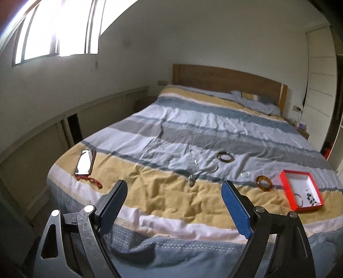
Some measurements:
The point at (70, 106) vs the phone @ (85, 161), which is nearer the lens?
the phone @ (85, 161)

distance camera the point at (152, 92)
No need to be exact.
85 inches

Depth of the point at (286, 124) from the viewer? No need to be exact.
43 inches

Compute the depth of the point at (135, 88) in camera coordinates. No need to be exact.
71 inches

